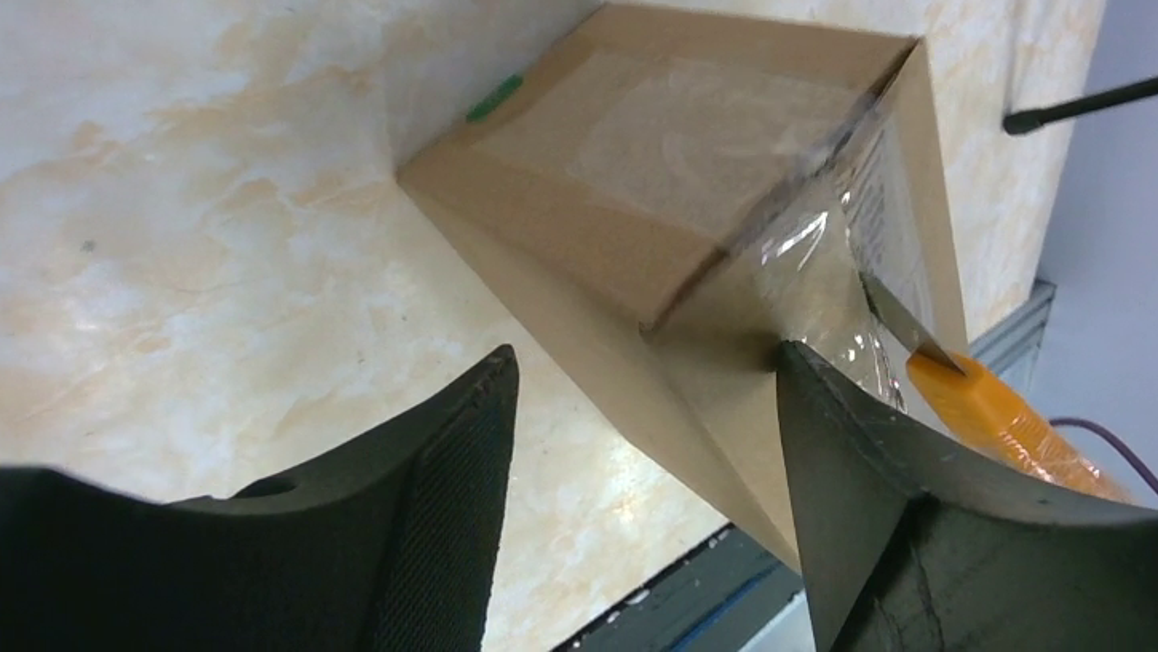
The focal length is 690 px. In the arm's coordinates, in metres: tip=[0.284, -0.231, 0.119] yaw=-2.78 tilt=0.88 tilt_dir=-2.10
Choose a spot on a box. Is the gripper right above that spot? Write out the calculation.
Box: pixel (676, 181)
Spot straight below the gripper: (651, 358)
Gap right in the picture ~ 0.013 m
Gap up in the picture ~ 0.036 m
Picture right, in the arm's axes = (cos(yaw), sin(yaw)) = (cos(-2.78), sin(-2.78)) = (-0.935, -0.354)
Picture up, in the arm's axes = (-sin(yaw), cos(yaw)) = (0.354, -0.935)
Move = gap right * picture right + gap up * picture up = 0.013 * (-0.935, -0.354) + 0.036 * (0.354, -0.935) = (0.001, -0.038) m
Goal = tip + move = (0.284, -0.231) + (0.001, -0.038) = (0.285, -0.269) m
Distance to move = sqrt(0.001**2 + (-0.038)**2) = 0.038 m
Lined up (within 0.02 m)? 0.038 >= 0.02, so no
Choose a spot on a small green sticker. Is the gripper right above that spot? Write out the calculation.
Small green sticker: pixel (511, 83)
Spot straight below the gripper: (651, 358)
Gap right in the picture ~ 0.029 m (measured in the arm's xy plane; from this camera angle, the point appears left of the landing spot)
Gap up in the picture ~ 0.048 m
Picture right, in the arm's axes = (cos(yaw), sin(yaw)) = (cos(-2.78), sin(-2.78)) = (-0.935, -0.354)
Picture up, in the arm's axes = (-sin(yaw), cos(yaw)) = (0.354, -0.935)
Move = gap right * picture right + gap up * picture up = 0.029 * (-0.935, -0.354) + 0.048 * (0.354, -0.935) = (-0.010, -0.055) m
Goal = tip + move = (0.284, -0.231) + (-0.010, -0.055) = (0.274, -0.286) m
Distance to move = sqrt((-0.010)**2 + (-0.055)**2) = 0.056 m
Lined up (within 0.02 m)? 0.056 >= 0.02, so no
